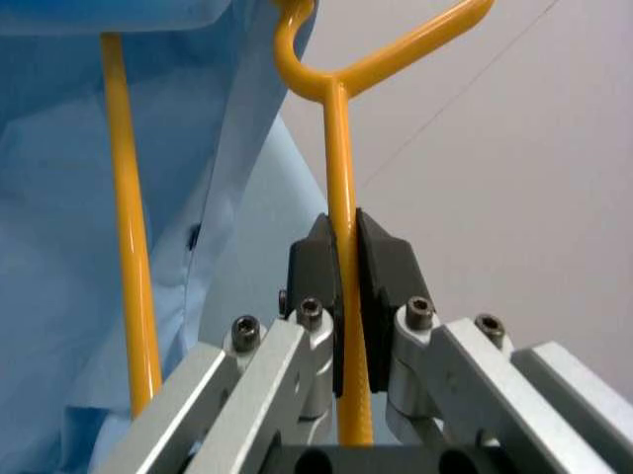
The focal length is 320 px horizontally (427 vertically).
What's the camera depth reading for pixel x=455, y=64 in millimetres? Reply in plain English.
Seen from the camera, pixel x=455, y=64 lies at a depth of 593mm.
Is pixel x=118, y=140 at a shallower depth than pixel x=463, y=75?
Yes.
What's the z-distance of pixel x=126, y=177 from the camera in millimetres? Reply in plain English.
Relative to the camera, pixel x=126, y=177 sits at a depth of 145mm.
